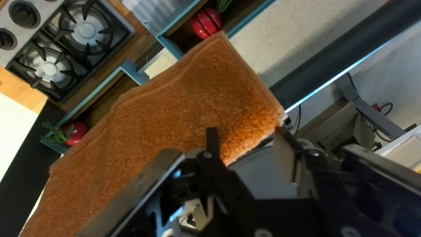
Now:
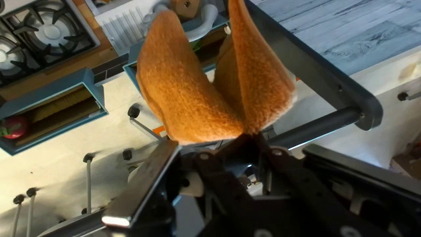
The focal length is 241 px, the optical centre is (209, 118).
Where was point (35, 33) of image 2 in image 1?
[72, 35]
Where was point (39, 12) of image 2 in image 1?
[70, 12]
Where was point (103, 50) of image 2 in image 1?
[140, 37]
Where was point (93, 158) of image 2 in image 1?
hidden
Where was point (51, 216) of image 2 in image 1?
hidden
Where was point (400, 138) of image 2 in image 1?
out of view
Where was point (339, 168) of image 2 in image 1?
on the gripper
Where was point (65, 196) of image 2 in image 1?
hidden
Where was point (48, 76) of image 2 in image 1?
[97, 79]
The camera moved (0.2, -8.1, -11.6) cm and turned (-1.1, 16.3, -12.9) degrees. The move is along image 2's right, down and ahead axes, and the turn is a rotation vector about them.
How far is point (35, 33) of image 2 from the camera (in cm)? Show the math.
In image 1: (72, 35)
Lens distortion: small
Without the rotation = (72, 35) rotated by (1.1, -16.3, 12.9) degrees = (-10, -35)
Disparity in y = -35 − 33 = -68 px
Pixels from centre = -35 − 118 = -153 px
Depth = (focal length × move down − pixels from centre × move ahead) ÷ disparity = (241 × (-8.1) − (-153) × (-11.6)) ÷ (-68) = (-1952.1 − 1774.8) ÷ (-68) = -3726.9 ÷ (-68) = 54.8 cm
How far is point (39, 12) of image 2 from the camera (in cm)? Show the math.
In image 1: (70, 12)
Lens distortion: small
Without the rotation = (70, 12) rotated by (1.1, -16.3, 12.9) degrees = (-6, -63)
Disparity in y = -63 − 12 = -75 px
Pixels from centre = -63 − 118 = -181 px
Depth = (focal length × move down − pixels from centre × move ahead) ÷ disparity = (241 × (-8.1) − (-181) × (-11.6)) ÷ (-75) = (-1952.1 − 2099.6) ÷ (-75) = -4051.7 ÷ (-75) = 54.0 cm
